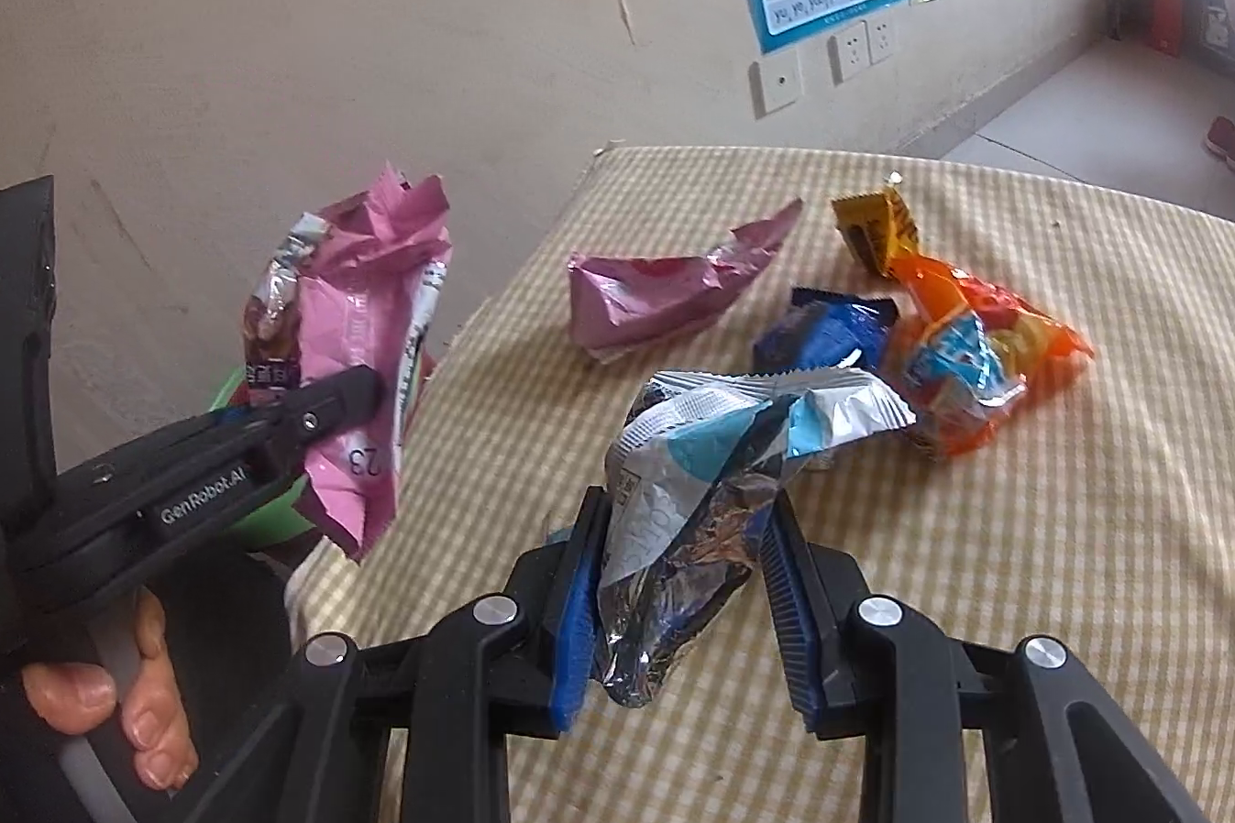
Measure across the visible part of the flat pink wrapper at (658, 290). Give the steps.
Actual size ≈ 11.5 cm
Edge pixels: (571, 314), (773, 260)
Apparent size = √((773 - 571)² + (314 - 260)²) = 209 px
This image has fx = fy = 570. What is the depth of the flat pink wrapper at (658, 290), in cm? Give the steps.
Depth = focal length × actual size / apparent size = 570 × 11.5 / 209 = 31.4 cm
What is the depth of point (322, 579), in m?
0.25
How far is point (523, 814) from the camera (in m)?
0.17
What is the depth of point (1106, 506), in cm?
19.2
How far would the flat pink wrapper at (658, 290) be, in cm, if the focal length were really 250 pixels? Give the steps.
Depth = focal length × actual size / apparent size = 250 × 11.5 / 209 = 13.8 cm
